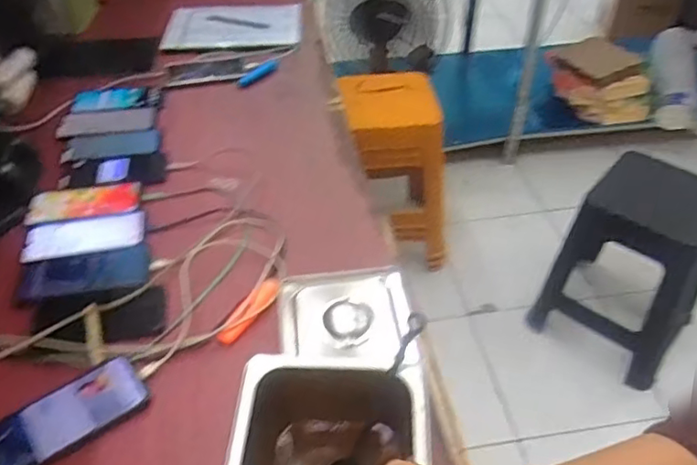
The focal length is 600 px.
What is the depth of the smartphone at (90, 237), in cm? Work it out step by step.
Opposite edges: (23, 245), (145, 226)
Actual span parallel to the image plane ≈ 17.9 cm
Span in pixels = sqrt((145 - 23)^2 + (245 - 226)^2) = 123 px
Distance = focal length * actual span / span in pixels = 600 * 17.9 / 123 = 87.3 cm
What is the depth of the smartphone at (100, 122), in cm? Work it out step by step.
Opposite edges: (58, 127), (156, 117)
Actual span parallel to the image plane ≈ 18.2 cm
Span in pixels = sqrt((156 - 58)^2 + (127 - 117)^2) = 99 px
Distance = focal length * actual span / span in pixels = 600 * 18.2 / 99 = 110.3 cm
